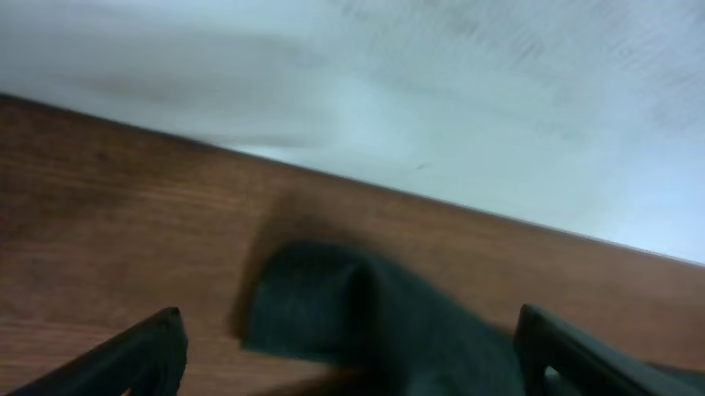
Q1. Hey, which is nearer the camera, the spot at [544, 42] or the spot at [40, 208]? Format: JSON
A1. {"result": "spot at [544, 42]"}

Q2. The spot at [626, 295] or the spot at [518, 86], which one's closer? Format: JSON
A2. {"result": "spot at [518, 86]"}

Q3. Depth estimate for the spot at [461, 286], please. In cm, please. A rough figure will do. Format: JSON
A3. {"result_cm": 21}

Q4. How far do you reckon the spot at [544, 42] is from the spot at [40, 208]? In cm, please. A rough figure will do. Format: JSON
A4. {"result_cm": 18}

Q5. Quick one: the spot at [467, 304] or the spot at [240, 343], which is farther out from the camera? Format: JSON
A5. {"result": "spot at [467, 304]"}

Q6. I'm wondering how far the spot at [626, 295] is from the spot at [461, 286]. In cm, please. A rough figure will do. Format: JSON
A6. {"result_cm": 16}

